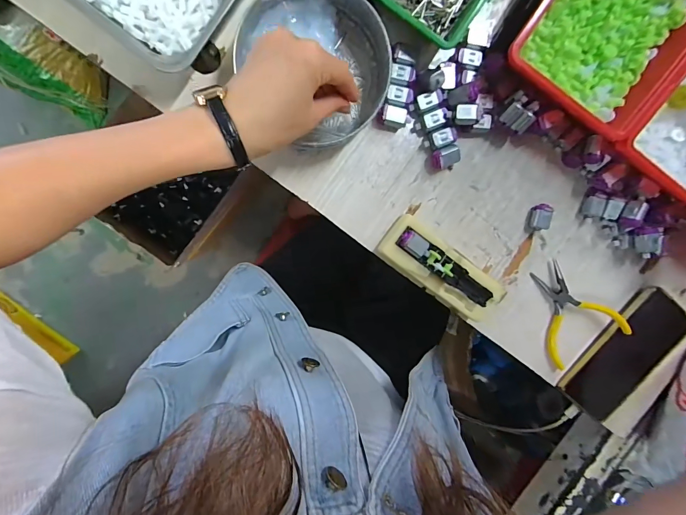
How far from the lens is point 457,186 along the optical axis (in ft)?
1.274

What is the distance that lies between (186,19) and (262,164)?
138 millimetres

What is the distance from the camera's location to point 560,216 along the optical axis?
408 millimetres

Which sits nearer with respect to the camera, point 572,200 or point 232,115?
point 232,115

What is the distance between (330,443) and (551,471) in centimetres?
43.5

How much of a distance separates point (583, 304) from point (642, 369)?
16.6cm

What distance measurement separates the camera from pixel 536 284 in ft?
1.360

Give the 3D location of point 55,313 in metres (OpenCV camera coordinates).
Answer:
(-0.879, 0.172, 1.015)

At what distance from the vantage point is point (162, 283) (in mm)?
1041

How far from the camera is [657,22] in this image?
0.349m

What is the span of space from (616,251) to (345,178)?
33.0 centimetres

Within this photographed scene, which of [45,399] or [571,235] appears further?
[571,235]

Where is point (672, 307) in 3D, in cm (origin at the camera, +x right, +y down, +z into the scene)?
(38.7, 5.9, 42.6)

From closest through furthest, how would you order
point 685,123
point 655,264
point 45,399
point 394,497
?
point 45,399
point 394,497
point 685,123
point 655,264

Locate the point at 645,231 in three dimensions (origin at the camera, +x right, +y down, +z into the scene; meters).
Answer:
(0.328, -0.027, 0.394)

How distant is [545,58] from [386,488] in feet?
1.297

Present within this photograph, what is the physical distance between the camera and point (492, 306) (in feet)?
1.332

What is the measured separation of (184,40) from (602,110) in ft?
1.327

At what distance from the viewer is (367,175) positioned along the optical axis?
1.224ft

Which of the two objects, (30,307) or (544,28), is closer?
(544,28)

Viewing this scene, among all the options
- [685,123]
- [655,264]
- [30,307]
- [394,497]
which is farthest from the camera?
[30,307]

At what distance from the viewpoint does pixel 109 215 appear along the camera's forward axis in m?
0.702

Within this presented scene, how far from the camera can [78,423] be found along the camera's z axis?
198mm
